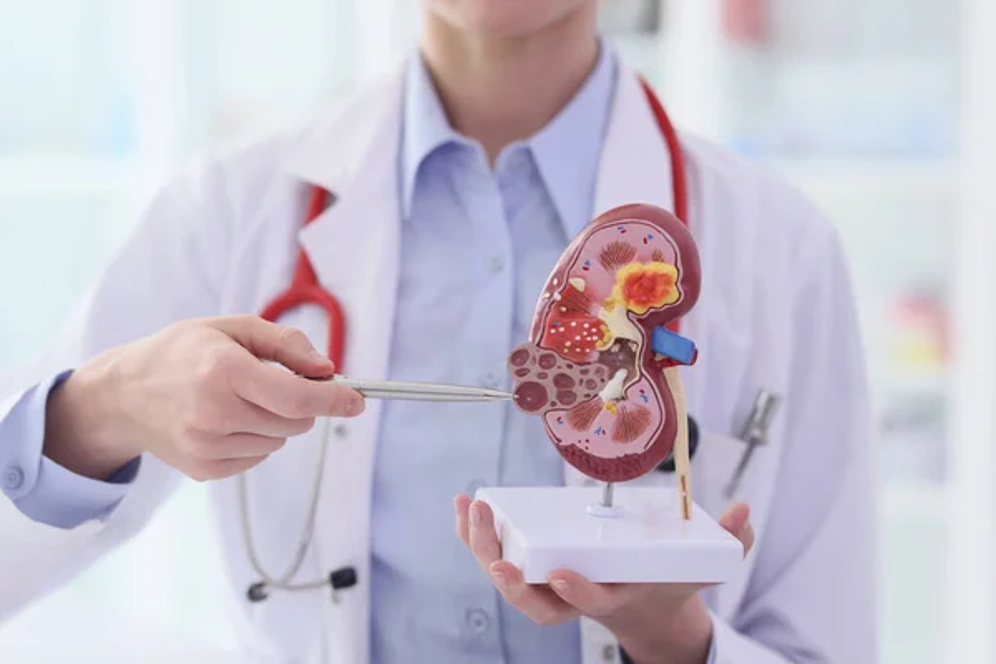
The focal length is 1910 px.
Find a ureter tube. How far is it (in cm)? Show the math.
Location: (681, 444)
Edge pixels: (674, 367), (686, 520)
Apparent size = sqrt((686 - 674)**2 + (520 - 367)**2) = 153 px
Physical size ~ 6.8 cm
Distance = focal length * physical size / apparent size = 1910 * 6.8 / 153 = 84.9 cm
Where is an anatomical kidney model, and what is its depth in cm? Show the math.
Location: (615, 344)
Edge pixels: (595, 477), (634, 205)
Apparent size = sqrt((634 - 595)**2 + (477 - 205)**2) = 275 px
Physical size ~ 12.2 cm
Distance = focal length * physical size / apparent size = 1910 * 12.2 / 275 = 84.7 cm
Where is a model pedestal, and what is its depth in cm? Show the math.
Location: (610, 537)
Edge pixels: (477, 497), (742, 553)
Apparent size = sqrt((742 - 477)**2 + (553 - 497)**2) = 271 px
Physical size ~ 11.4 cm
Distance = focal length * physical size / apparent size = 1910 * 11.4 / 271 = 80.3 cm
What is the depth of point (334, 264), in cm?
100.9
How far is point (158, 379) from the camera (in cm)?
84.0
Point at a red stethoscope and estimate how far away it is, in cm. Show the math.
Location: (334, 309)
Edge pixels: (244, 538), (643, 85)
Apparent size = sqrt((643 - 244)**2 + (538 - 85)**2) = 604 px
Physical size ~ 31.6 cm
Distance = focal length * physical size / apparent size = 1910 * 31.6 / 604 = 99.9 cm
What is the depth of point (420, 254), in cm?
100.9
